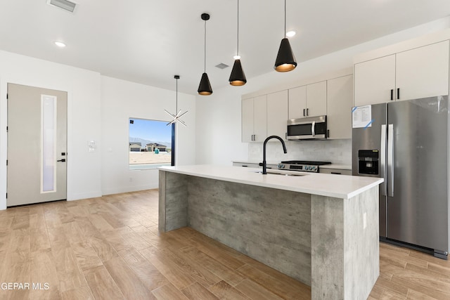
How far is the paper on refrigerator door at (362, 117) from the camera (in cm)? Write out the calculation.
Opposite edges: (362, 105), (362, 128)
Actual size ≈ 29.7 cm
Apparent size = 128 − 105 = 23 px
Focal length ≈ 220 px
Distance from the camera = focal length × actual size / apparent size = 220 × 29.7 / 23 = 284.1 cm
